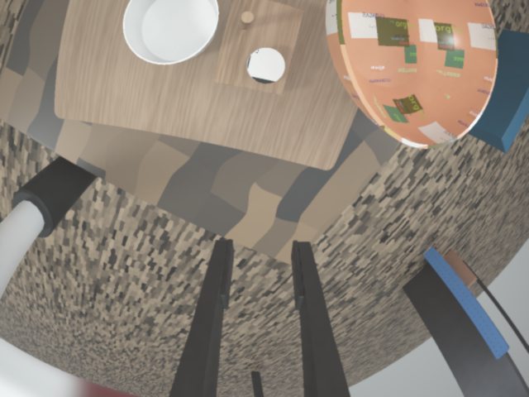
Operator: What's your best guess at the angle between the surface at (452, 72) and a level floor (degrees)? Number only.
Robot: 57
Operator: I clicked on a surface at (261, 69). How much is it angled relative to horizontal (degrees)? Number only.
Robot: 0
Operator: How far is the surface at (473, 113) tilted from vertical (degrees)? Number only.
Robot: 5
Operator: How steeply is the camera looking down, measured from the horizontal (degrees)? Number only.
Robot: 58
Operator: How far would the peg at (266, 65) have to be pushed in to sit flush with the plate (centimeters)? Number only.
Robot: 1
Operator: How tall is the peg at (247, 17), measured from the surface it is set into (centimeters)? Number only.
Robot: 4
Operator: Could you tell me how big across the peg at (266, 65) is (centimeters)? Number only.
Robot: 3
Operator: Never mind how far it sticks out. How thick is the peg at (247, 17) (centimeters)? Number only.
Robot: 1
